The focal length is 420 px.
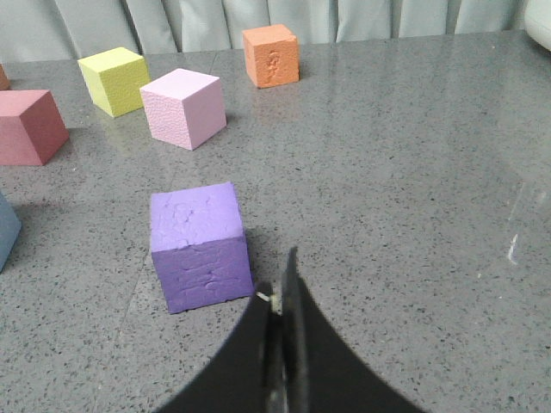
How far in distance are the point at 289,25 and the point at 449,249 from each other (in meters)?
0.497

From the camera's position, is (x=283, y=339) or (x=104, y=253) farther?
(x=104, y=253)

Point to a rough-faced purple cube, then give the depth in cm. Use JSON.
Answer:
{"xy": [199, 244], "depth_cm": 26.0}

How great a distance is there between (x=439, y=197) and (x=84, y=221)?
31.1 centimetres

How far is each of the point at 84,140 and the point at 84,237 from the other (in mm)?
175

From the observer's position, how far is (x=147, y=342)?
27.5 cm

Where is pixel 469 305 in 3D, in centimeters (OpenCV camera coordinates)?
(12.9, 7.1, 28.1)

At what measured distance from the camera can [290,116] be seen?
50.6cm

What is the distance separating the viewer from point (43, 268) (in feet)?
1.098

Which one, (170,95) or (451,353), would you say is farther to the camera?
(170,95)

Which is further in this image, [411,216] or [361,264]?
[411,216]

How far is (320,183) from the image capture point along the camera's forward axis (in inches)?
15.64

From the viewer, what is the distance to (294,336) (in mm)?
85

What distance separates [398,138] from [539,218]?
15.7 centimetres

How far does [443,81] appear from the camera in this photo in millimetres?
552

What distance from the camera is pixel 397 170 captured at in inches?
15.93

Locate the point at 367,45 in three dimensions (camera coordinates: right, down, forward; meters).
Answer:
(0.150, -0.241, 0.677)

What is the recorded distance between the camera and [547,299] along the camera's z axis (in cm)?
28.0
